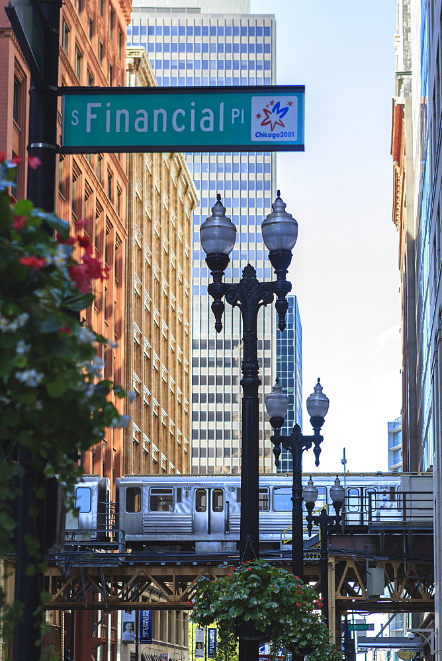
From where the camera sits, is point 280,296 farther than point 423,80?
No

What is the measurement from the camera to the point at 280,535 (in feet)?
144

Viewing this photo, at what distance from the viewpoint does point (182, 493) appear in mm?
44312

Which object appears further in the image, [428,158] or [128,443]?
[128,443]

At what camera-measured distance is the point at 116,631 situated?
70.4 meters

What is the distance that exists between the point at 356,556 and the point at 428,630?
45.2ft

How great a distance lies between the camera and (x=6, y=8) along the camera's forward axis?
7.45 meters

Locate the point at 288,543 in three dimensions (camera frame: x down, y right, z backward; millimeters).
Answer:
(8439, 2664, -42625)

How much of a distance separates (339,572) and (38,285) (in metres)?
34.4

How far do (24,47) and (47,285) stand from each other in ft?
13.1

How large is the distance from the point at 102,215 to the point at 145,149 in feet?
184

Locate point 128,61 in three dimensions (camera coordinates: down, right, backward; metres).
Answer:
(-19.63, -6.74, -78.44)

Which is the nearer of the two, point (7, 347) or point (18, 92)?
point (7, 347)

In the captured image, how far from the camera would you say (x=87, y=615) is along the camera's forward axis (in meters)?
61.4

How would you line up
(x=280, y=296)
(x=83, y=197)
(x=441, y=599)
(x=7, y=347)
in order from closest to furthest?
(x=7, y=347) < (x=280, y=296) < (x=441, y=599) < (x=83, y=197)

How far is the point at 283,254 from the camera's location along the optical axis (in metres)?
15.1

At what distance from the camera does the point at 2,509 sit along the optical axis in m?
4.62

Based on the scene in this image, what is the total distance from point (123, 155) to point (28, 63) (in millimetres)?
66231

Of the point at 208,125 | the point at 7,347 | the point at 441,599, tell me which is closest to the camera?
the point at 7,347

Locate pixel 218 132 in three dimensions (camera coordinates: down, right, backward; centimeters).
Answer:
(-170, -3, -920)

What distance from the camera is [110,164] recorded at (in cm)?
6712

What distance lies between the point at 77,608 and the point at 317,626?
64.5 feet

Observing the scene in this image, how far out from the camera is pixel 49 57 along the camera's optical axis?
8.22 metres
